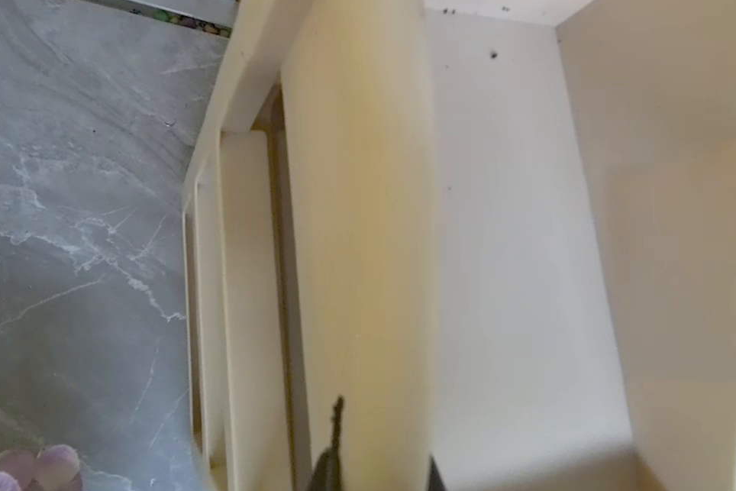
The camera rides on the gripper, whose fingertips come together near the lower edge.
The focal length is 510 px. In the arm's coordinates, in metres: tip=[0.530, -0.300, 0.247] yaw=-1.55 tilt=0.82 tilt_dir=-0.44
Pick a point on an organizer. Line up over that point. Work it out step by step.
Organizer: at (602, 200)
Spot straight below the gripper: (253, 413)
Offset right in the picture ≈ 0.112 m
Offset up in the picture ≈ 0.069 m
Picture right, in the arm's axes = (cos(yaw), sin(yaw)) = (cos(-1.55), sin(-1.55)) = (0.021, -1.000)
Picture up, in the arm's axes = (-sin(yaw), cos(yaw)) = (1.000, 0.021)
Move = offset right · picture right + offset up · picture up = 0.112 · (0.021, -1.000) + 0.069 · (1.000, 0.021) = (0.071, -0.111) m
Target = tip + move = (0.530, -0.300) + (0.071, -0.111) = (0.601, -0.411) m
Distance to move = √(0.071² + (-0.111)²) = 0.132 m
Lined up before the move (within 0.02 m)? 0.132 ≥ 0.02, so no
